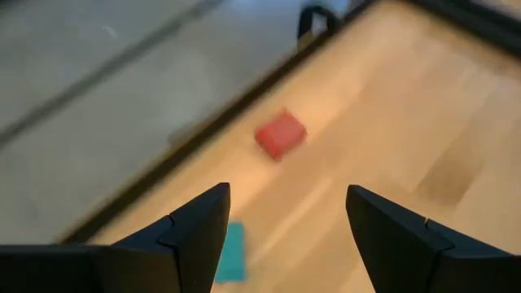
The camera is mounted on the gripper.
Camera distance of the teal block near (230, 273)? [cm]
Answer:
28.5
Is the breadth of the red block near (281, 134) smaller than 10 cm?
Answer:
Yep.
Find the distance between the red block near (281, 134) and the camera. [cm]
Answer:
34.7
